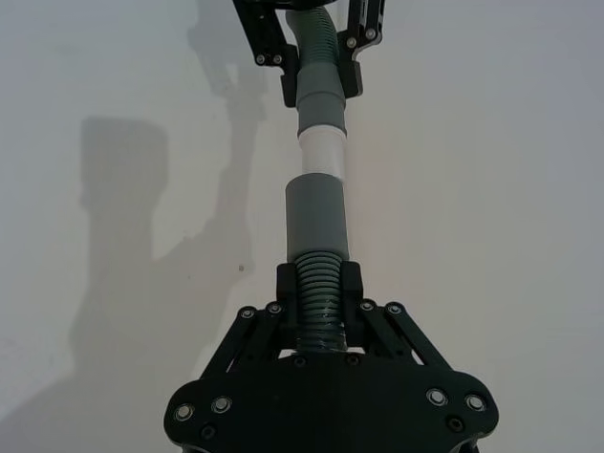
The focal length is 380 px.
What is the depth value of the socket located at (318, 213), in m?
0.170 m.
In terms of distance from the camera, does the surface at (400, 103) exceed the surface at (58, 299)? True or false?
True.
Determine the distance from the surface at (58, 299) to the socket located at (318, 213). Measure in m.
0.162 m.
